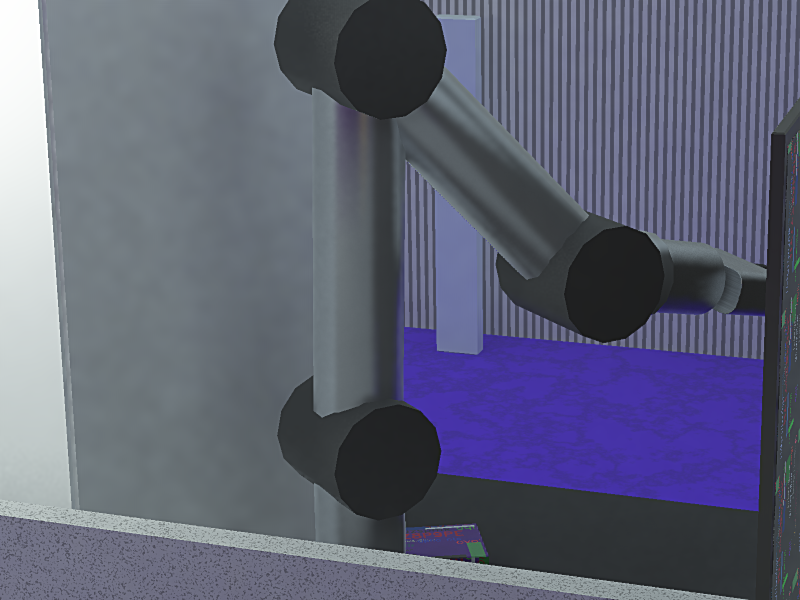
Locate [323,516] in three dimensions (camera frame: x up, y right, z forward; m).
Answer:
(-0.166, -0.059, 1.594)

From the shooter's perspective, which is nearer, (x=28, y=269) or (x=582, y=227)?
(x=28, y=269)

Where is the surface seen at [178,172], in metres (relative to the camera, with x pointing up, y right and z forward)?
(0.094, -0.164, 1.537)

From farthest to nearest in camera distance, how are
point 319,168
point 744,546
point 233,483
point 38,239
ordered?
point 744,546
point 233,483
point 319,168
point 38,239

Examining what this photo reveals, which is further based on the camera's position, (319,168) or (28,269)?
(319,168)

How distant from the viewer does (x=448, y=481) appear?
2.016 m

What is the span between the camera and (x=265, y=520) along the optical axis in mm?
1721

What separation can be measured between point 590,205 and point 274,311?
344.1 cm

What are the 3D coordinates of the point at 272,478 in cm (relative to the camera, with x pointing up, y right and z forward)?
(-14.8, -10.6, 172.4)

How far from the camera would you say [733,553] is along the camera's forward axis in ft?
6.030

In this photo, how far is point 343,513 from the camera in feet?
5.187

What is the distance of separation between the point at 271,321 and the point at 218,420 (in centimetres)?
10.6

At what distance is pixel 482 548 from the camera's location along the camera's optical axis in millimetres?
1789

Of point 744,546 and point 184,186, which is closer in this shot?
point 184,186

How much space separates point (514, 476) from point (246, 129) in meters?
2.772

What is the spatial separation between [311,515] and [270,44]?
0.419 meters

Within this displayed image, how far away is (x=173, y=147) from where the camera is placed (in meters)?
1.527

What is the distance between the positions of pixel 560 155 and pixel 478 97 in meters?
0.276

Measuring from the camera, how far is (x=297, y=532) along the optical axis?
1.777 metres

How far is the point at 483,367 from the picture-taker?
16.459 feet

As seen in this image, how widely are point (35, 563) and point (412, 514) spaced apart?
2.718 feet

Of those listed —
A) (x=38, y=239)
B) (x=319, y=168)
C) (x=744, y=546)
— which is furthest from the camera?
(x=744, y=546)

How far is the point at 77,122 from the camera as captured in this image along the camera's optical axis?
141.1 centimetres
